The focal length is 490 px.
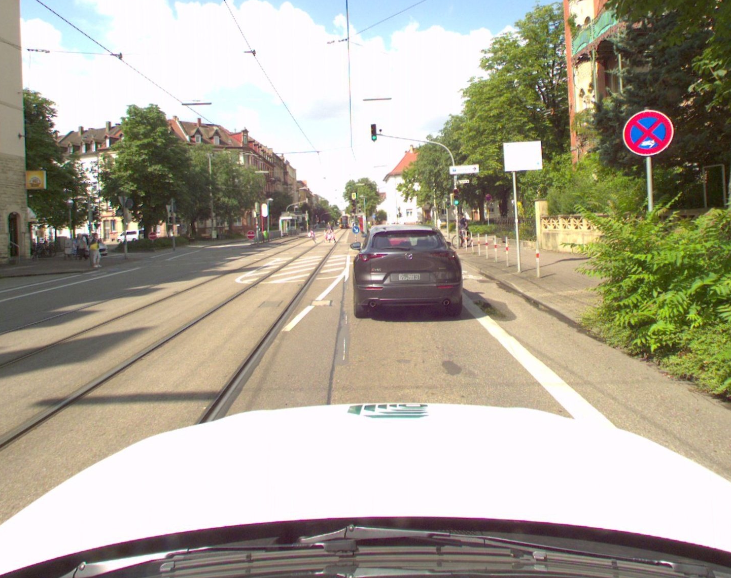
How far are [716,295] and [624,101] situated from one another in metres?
7.52

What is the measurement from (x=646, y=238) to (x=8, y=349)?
27.3 ft

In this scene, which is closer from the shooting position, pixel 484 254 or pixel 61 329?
pixel 61 329

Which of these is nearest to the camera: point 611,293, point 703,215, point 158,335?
point 703,215

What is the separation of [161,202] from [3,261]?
65.0ft

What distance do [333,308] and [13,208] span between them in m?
26.2

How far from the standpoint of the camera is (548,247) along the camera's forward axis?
19.2 m

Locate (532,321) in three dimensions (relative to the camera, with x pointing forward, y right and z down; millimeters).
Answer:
(7648, 2605, 470)

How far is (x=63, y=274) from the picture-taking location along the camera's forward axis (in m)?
22.2

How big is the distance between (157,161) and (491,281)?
133ft

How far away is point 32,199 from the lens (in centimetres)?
3298

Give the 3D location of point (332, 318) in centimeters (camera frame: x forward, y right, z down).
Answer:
(816, -52, 43)

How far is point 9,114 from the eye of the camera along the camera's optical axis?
26466mm

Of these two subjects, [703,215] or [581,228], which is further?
[581,228]

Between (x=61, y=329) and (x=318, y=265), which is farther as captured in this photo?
(x=318, y=265)

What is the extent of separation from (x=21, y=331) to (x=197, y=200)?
4596 cm

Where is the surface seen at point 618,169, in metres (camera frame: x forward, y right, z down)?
(10.75, 5.79, -2.68)

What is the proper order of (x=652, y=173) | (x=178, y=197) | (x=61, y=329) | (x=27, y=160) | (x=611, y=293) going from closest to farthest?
1. (x=611, y=293)
2. (x=61, y=329)
3. (x=652, y=173)
4. (x=27, y=160)
5. (x=178, y=197)

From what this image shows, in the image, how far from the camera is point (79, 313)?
9.98 meters

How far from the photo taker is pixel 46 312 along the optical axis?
34.4 ft

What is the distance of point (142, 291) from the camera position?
43.1ft

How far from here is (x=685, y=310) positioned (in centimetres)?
508

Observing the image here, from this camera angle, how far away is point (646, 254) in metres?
5.28
